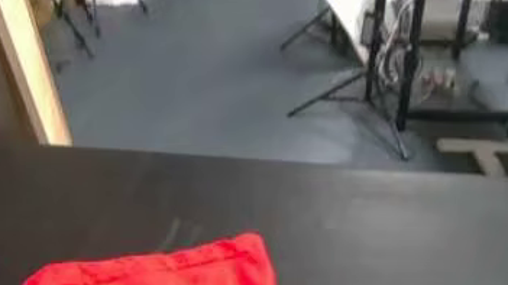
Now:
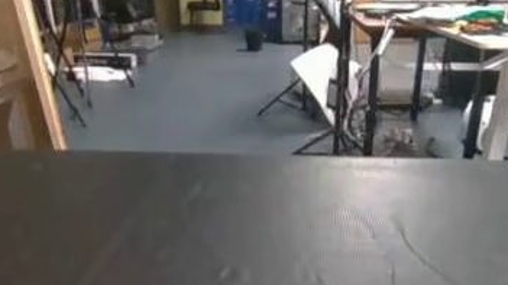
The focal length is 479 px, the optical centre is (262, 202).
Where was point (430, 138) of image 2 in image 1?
[474, 81]
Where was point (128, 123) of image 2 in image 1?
[139, 55]
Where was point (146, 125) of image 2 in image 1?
[159, 57]
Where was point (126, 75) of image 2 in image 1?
[139, 0]
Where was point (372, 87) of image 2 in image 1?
[416, 23]
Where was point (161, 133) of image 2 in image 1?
[174, 68]
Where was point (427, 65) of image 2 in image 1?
out of view
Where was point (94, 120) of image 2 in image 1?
[102, 51]
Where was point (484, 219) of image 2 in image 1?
out of view
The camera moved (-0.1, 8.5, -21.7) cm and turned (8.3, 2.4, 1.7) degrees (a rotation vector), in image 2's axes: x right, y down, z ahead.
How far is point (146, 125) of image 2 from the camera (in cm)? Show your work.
In image 1: (159, 57)
Lens distortion: small
Corrected for the turn = (159, 57) rotated by (-8.3, -2.4, -1.7) degrees = (138, 132)
Parallax in x = 138 - 146 = -8 px, too small to triangulate
Depth by eye ~ 325.5 cm
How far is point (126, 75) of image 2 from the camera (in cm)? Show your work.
In image 1: (139, 0)
Lens distortion: small
Corrected for the turn = (139, 0) rotated by (-8.3, -2.4, -1.7) degrees = (119, 80)
Parallax in x = 119 - 126 = -7 px, too small to triangulate
Depth by eye ~ 438.0 cm
